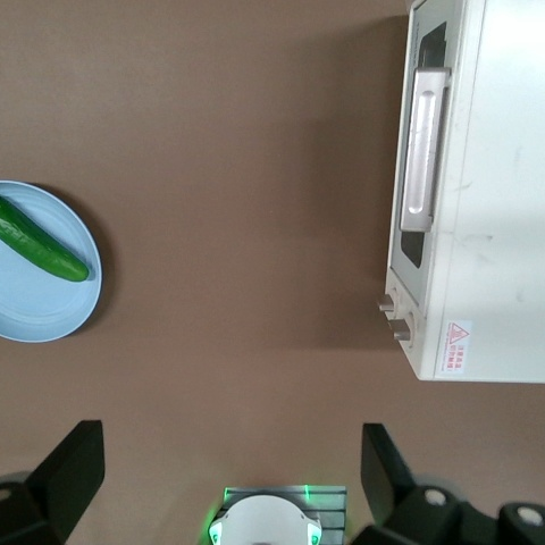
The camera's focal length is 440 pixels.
Vertical end effector aim correction toward the oven @ <536, 193> (wrist cam):
Up.
gripper-frame in-plane TCP move to the handle @ <422, 149>:
Right: 13.7 cm, then up: 12.9 cm.
camera range to the oven @ <536, 193>:
35.4 cm.
approach-axis distance from fingertips to the handle @ <422, 149>:
22.7 cm.
